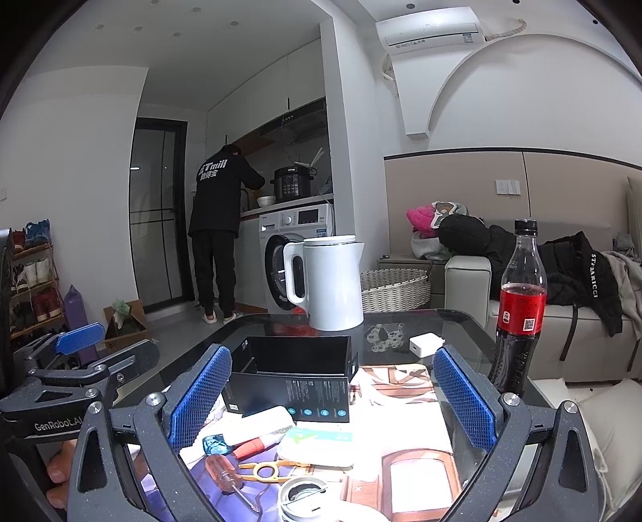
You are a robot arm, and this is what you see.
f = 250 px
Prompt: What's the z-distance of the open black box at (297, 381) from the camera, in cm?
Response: 26.8cm

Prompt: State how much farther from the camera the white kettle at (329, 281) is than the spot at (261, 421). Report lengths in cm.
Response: 33.0cm

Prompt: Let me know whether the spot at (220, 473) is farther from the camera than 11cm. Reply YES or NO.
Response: YES

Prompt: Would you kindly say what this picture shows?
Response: It shows a gripper's two jaws in front of a cluttered dark table in a home, with a person standing in the kitchen behind.

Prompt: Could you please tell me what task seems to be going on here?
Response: A gripper with blue pads seems to be held over a cluttered table, probably to pick up or tidy the items on it.

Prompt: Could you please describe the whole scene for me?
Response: A dark glass-like table holds a white kettle, a bottle of dark soda, an open black box and many small items. Behind it, a person in black stands at a kitchen counter beside a washing machine. A light sofa with clothes on it is on the right, under a wall-mounted air conditioner, and a shoe rack stands on the left.

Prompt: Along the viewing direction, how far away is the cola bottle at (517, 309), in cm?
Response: 21.6cm

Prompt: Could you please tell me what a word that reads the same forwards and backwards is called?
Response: It is called a palindrome.

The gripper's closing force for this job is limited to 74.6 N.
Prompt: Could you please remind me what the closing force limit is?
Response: The closing force is limited to 74.6 N.

